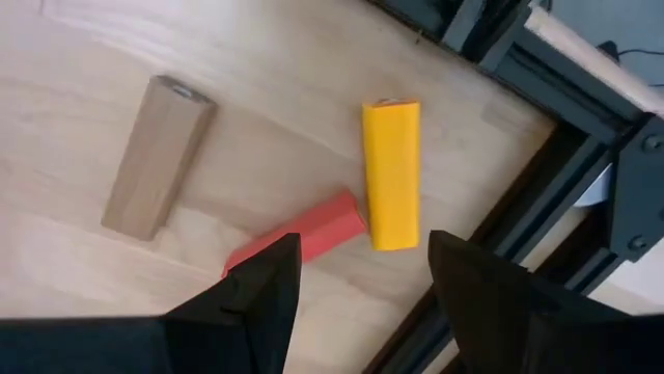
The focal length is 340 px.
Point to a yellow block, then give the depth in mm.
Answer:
(391, 172), 147 mm

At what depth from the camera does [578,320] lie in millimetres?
56

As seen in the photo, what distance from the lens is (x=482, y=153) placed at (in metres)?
0.161

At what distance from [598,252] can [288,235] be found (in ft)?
0.545

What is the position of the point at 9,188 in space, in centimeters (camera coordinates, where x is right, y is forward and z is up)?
(-15.0, 15.4, 0.0)

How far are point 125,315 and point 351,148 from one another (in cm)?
16.2

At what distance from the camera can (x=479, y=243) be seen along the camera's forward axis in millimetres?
181

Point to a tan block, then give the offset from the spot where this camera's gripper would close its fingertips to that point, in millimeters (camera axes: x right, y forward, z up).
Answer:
[159, 155], offset (-84, 31, 32)

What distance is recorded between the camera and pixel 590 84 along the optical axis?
0.133m

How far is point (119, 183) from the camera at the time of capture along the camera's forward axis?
0.146m

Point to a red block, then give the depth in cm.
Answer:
[327, 221], 15.9 cm

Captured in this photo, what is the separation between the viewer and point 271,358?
7.5 centimetres

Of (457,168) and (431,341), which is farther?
(431,341)

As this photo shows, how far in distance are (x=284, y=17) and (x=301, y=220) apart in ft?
0.298

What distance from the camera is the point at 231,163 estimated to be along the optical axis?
0.156m

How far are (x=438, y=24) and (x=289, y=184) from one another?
9.2cm

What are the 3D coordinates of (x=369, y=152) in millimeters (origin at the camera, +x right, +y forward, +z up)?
(16, 145, 16)

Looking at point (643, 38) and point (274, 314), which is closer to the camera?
point (274, 314)

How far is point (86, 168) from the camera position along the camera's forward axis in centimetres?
15.2
